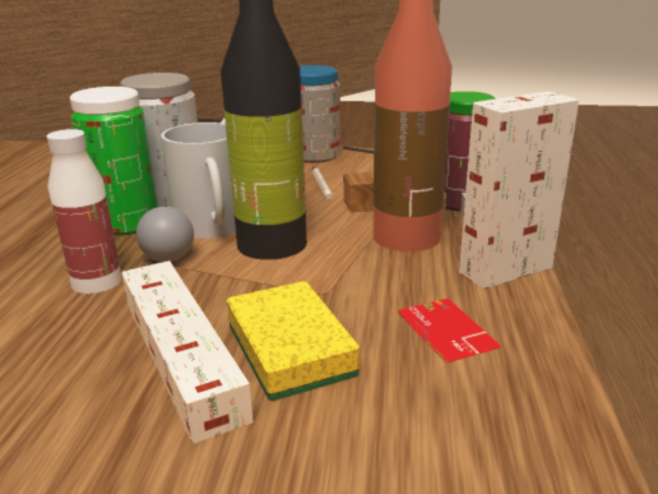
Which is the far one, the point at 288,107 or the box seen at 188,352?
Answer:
The point at 288,107
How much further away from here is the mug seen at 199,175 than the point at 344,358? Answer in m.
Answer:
0.210 m
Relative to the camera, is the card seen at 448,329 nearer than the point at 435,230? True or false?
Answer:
True
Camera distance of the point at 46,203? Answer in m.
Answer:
0.825 m
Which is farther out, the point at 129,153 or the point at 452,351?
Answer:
The point at 129,153
